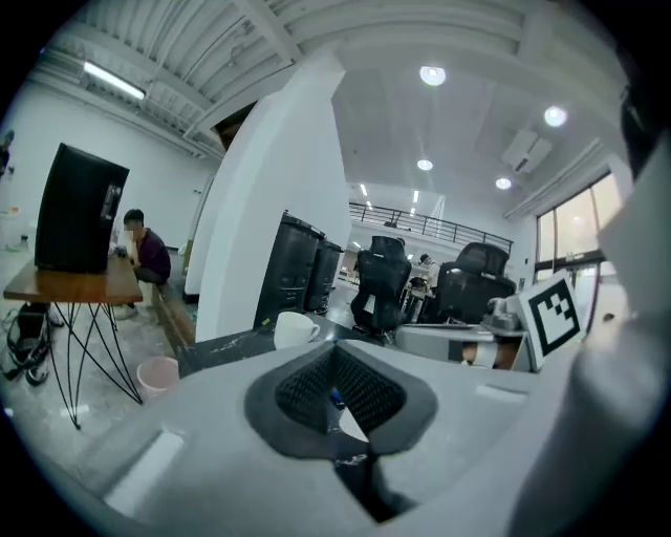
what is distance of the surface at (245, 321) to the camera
Around 30.1 inches

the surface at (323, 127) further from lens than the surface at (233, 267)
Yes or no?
Yes

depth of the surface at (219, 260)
Around 24.6 inches

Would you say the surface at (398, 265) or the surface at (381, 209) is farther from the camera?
The surface at (381, 209)

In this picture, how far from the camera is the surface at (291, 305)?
Around 52.6 inches

